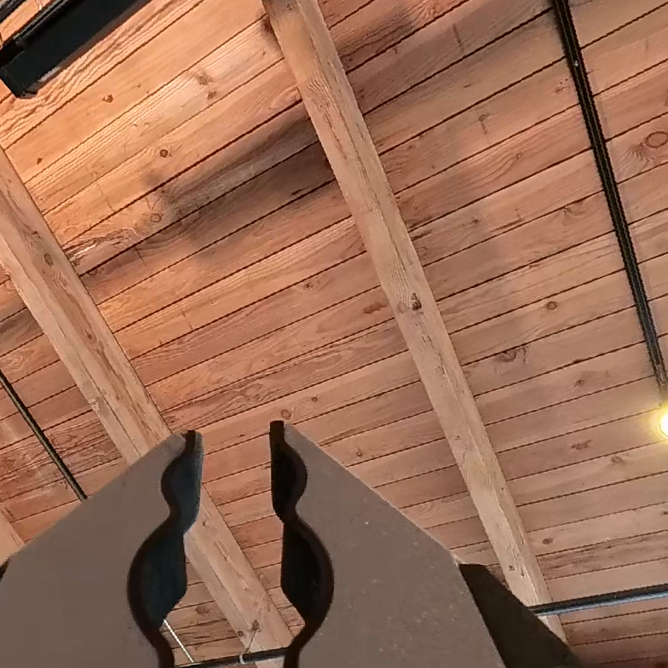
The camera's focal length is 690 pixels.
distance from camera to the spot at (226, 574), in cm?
Looks like 287.7 centimeters.

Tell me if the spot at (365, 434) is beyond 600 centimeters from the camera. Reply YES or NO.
NO

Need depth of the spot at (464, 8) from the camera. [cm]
Close to 227.2 centimeters.

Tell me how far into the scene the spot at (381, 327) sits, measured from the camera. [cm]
263.3 centimeters from the camera.

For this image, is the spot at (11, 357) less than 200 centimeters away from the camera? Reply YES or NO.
NO

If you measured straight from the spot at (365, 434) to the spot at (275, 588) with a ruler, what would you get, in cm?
Best guess: 100.8 centimeters.

